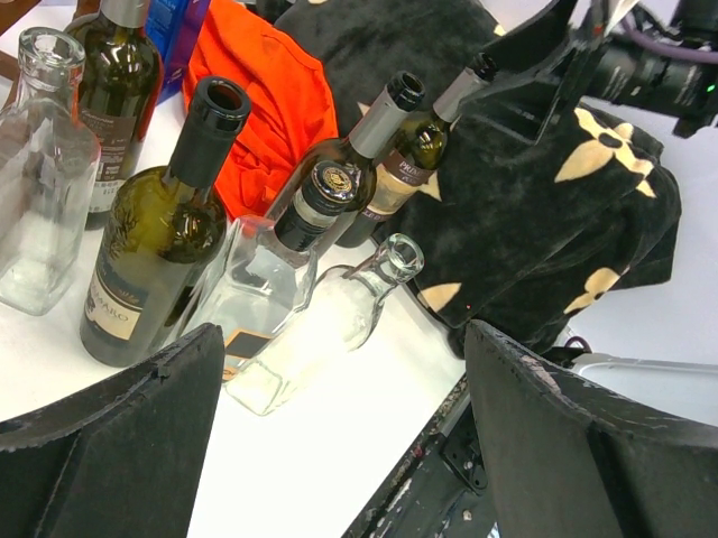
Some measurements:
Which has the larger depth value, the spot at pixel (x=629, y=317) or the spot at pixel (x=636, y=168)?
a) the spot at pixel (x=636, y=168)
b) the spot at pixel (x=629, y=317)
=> b
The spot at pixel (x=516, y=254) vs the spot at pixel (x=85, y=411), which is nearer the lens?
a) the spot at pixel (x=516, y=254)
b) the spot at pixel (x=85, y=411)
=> b
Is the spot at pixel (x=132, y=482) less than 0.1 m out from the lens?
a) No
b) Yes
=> b
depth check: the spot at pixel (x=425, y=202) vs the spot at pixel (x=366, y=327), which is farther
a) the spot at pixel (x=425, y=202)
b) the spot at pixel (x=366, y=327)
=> a
